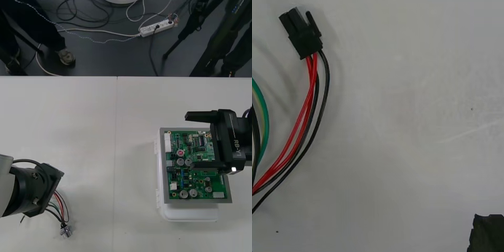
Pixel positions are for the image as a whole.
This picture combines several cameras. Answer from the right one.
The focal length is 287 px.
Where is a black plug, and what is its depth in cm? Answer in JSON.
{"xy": [302, 33], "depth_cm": 16.4}
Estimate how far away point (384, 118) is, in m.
0.196
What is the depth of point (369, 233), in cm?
23.5
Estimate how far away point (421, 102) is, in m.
0.195
